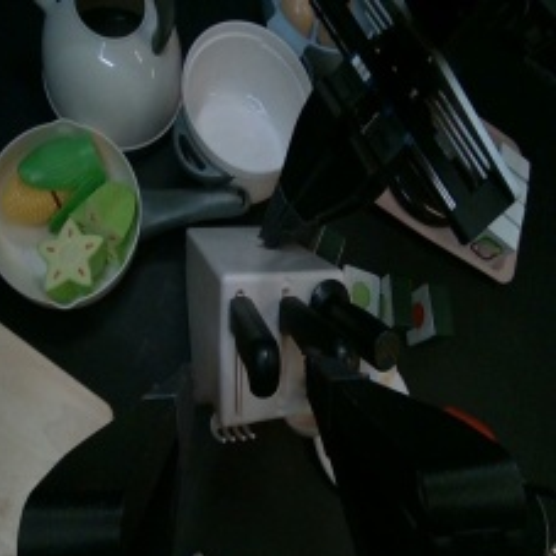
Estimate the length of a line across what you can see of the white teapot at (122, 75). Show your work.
Actual size ≈ 10.9 cm
Opposite edges: (42, 75), (180, 75)
Apparent size = 180 − 42 = 138 px
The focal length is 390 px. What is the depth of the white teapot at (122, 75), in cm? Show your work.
Distance = focal length × actual size ÷ apparent size = 390 × 10.9 ÷ 138 = 30.8 cm
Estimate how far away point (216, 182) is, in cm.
31.8
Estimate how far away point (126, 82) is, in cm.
29.6
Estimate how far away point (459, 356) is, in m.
0.36
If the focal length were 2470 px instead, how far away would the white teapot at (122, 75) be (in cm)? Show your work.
Distance = focal length × actual size ÷ apparent size = 2470 × 10.9 ÷ 138 = 195.1 cm
